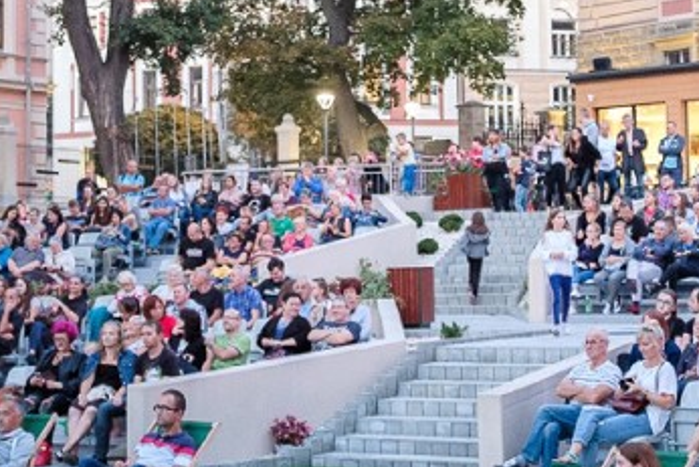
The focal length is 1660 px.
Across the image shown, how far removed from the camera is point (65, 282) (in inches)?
814

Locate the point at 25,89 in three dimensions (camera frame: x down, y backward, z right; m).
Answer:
(-3.87, -44.69, -8.71)

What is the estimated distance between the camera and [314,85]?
37.1m

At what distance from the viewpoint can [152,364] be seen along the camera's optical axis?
15.8 metres

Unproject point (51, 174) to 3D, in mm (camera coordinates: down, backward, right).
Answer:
(-1508, -42544, -7603)

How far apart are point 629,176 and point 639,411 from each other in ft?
54.4

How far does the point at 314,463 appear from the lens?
633 inches

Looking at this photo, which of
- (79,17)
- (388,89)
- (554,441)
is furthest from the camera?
(388,89)

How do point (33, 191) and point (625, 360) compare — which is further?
point (33, 191)

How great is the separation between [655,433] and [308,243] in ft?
42.4

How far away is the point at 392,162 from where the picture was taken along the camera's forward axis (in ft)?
105

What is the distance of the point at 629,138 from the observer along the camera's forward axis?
95.4 ft

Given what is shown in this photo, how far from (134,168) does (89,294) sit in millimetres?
8671

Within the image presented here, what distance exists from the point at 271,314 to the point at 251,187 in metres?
10.4

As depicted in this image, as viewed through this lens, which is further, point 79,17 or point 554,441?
point 79,17

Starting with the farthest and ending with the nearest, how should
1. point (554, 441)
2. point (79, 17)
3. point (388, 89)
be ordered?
point (388, 89) > point (79, 17) > point (554, 441)

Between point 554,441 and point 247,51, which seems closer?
point 554,441

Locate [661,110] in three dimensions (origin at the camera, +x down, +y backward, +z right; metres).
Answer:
(-2.83, -37.78, 7.18)

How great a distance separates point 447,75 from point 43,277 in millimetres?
14377

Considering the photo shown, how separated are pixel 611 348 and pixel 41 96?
33.2 m

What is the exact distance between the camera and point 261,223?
2526 cm

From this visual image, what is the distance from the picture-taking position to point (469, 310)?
78.4ft

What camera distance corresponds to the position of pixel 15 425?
1373 cm
